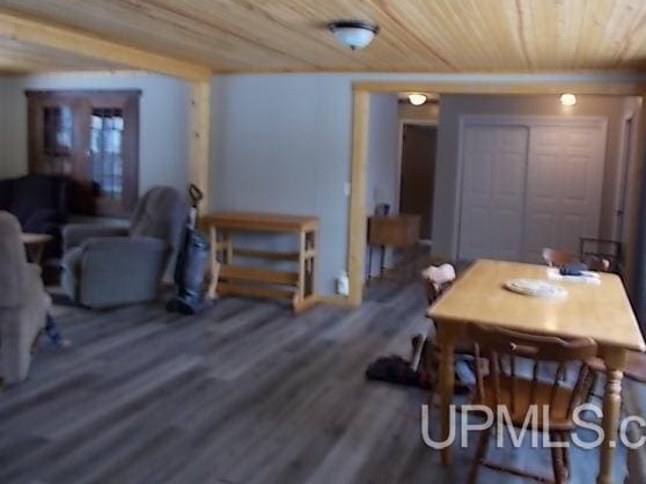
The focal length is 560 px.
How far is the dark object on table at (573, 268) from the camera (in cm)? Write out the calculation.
Opposite edges: (559, 268), (588, 268)
True size ≈ 17.1 cm
Size in pixels = 588 - 559 = 29 px
Distance = focal length · true size / size in pixels = 560 · 17.1 / 29 = 330.2 cm
